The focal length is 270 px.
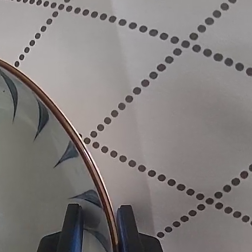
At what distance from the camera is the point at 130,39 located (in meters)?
0.12

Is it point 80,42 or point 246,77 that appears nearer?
point 246,77

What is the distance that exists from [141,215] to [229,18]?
0.313 feet

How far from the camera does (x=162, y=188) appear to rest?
0.12 metres

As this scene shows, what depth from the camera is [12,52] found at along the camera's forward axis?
0.444 feet

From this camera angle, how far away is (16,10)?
0.13m

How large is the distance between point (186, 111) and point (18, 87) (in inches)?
3.18

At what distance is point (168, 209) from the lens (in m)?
0.12

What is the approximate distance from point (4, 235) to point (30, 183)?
50 mm

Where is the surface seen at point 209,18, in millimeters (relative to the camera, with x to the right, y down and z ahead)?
(35, -44, 104)

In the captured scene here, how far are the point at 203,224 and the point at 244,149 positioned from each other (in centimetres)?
3.8

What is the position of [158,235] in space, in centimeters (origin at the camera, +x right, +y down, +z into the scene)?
(1.6, 5.2, 12.3)

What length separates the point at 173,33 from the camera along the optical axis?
4.29 inches

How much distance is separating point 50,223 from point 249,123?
11.1 cm

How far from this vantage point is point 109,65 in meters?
0.12

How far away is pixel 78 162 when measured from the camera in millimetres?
126

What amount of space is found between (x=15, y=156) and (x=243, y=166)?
0.11 m

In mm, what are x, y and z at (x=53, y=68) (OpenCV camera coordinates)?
(-35, -28, 129)

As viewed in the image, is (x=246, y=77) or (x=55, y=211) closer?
(x=246, y=77)

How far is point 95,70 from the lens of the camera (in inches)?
4.80

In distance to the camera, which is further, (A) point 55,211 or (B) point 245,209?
(A) point 55,211
